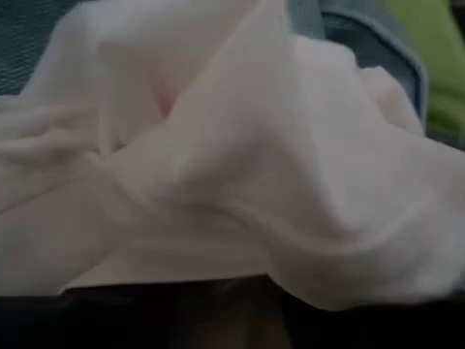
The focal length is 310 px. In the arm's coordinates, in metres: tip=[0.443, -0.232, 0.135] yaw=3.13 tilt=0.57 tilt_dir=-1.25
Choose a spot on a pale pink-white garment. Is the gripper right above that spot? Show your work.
Pale pink-white garment: pixel (199, 174)
Where the gripper would land: (220, 229)
Gap right in the picture: about 0.000 m
Gap up in the picture: about 0.011 m
Picture right, in the arm's axes = (cos(yaw), sin(yaw)) = (cos(3.13), sin(3.13)) = (-1.000, 0.012)
Picture up, in the arm's axes = (-sin(yaw), cos(yaw)) = (-0.012, -1.000)
Move = gap right * picture right + gap up * picture up = 0.000 * (-1.000, 0.012) + 0.011 * (-0.012, -1.000) = (0.000, -0.011) m
New position = tip + move = (0.443, -0.232) + (0.000, -0.011) = (0.443, -0.243) m
Distance to move = sqrt(0.000^2 + (-0.011)^2) = 0.011 m
Lined up (within 0.02 m)? 0.011 < 0.02, so yes
